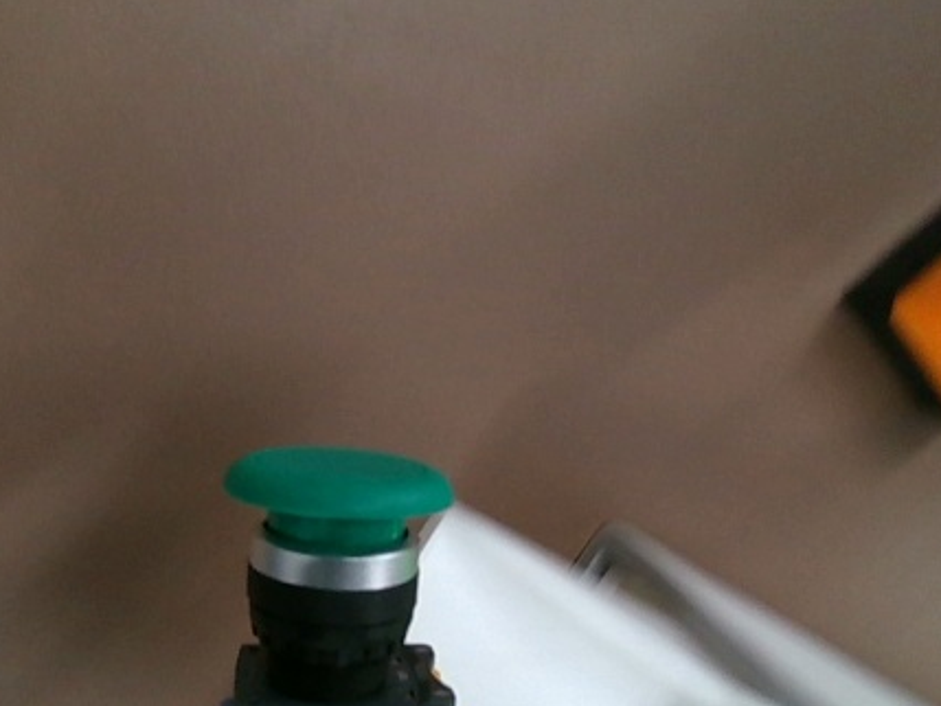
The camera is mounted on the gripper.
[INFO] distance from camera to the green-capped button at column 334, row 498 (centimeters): 13.2
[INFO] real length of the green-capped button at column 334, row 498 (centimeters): 3.4
